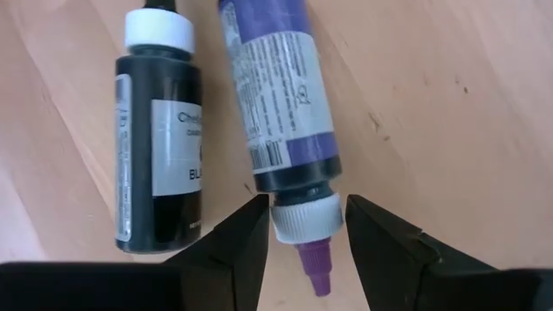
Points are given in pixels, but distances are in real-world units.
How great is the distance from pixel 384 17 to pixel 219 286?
0.410 feet

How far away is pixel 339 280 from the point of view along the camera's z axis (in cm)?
13.1

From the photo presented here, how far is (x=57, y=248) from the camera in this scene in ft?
0.52

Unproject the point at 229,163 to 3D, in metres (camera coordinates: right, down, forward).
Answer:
(-0.023, 0.004, 0.138)

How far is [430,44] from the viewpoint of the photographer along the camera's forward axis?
0.12 m

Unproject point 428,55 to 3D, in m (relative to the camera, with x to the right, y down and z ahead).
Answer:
(0.065, -0.043, 0.120)

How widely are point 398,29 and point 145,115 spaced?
0.11 meters

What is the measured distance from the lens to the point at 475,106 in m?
0.12

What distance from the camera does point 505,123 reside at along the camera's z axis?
11.6cm

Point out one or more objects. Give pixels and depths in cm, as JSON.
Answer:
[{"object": "purple food-colouring bottle", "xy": [280, 101], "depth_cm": 9.8}]

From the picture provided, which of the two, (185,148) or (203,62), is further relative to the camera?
(203,62)

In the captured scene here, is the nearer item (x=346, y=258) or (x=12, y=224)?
(x=346, y=258)

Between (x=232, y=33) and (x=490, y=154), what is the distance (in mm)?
116

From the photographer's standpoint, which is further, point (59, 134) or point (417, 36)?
point (59, 134)

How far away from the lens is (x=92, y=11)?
0.15 metres

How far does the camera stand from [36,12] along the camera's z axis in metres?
0.15

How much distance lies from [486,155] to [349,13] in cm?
8.5

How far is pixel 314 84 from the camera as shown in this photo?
4.01 inches
